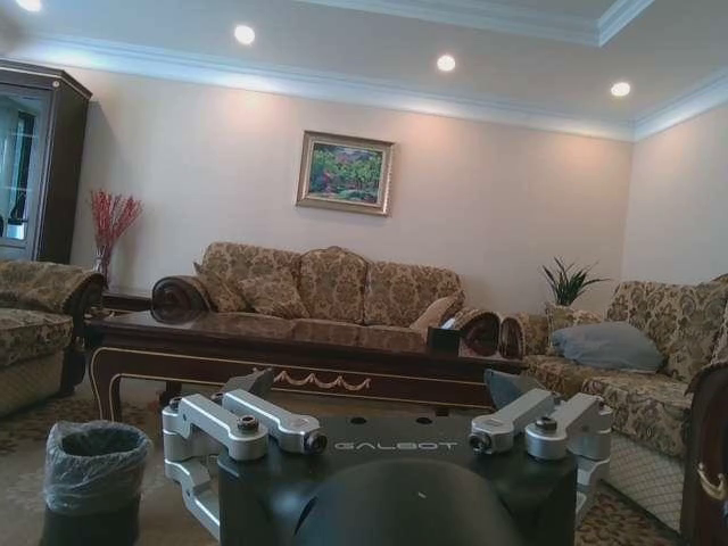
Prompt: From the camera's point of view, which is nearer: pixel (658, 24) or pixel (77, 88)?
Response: Pixel (658, 24).

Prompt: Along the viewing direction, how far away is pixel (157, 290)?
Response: Approximately 2.83 m.

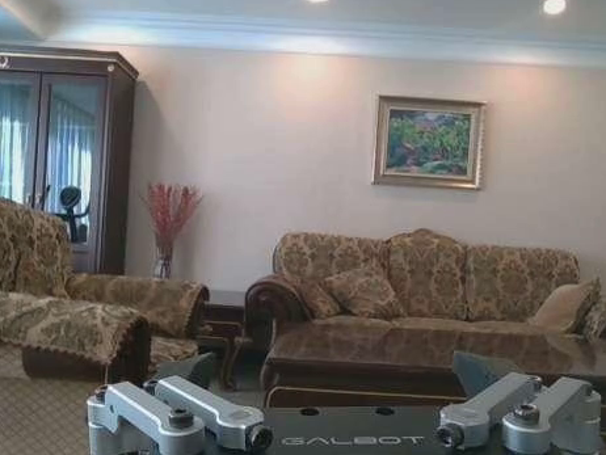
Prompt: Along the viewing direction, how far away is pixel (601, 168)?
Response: Approximately 3.81 m.

